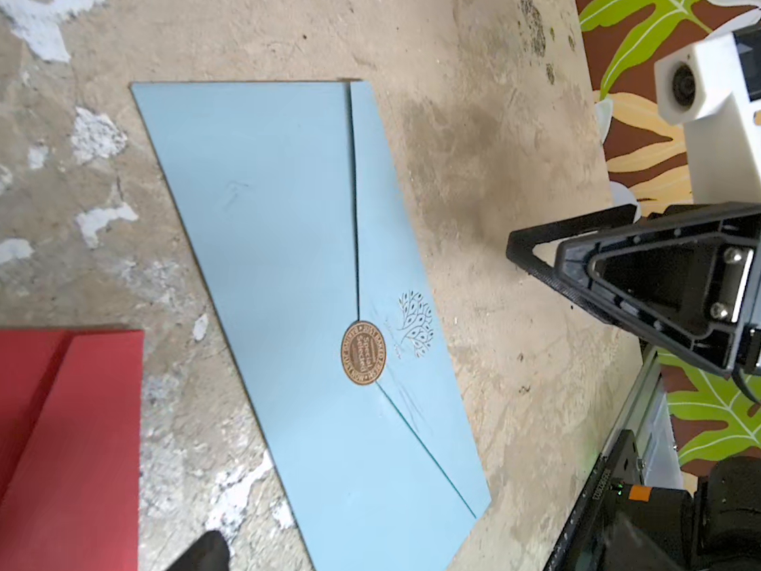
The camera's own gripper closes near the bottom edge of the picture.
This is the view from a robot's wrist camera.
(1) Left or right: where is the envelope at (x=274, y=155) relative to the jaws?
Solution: Left.
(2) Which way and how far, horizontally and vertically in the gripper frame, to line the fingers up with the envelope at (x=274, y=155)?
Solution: Left 5.8 cm and up 5.4 cm.
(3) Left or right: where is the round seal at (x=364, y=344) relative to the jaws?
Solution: Left.
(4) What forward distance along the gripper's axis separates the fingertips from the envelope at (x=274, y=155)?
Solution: 11.8 cm.
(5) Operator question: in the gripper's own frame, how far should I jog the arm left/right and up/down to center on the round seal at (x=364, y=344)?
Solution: Left 2.7 cm and down 2.2 cm.
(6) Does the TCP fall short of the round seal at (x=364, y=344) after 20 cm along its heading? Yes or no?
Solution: No.
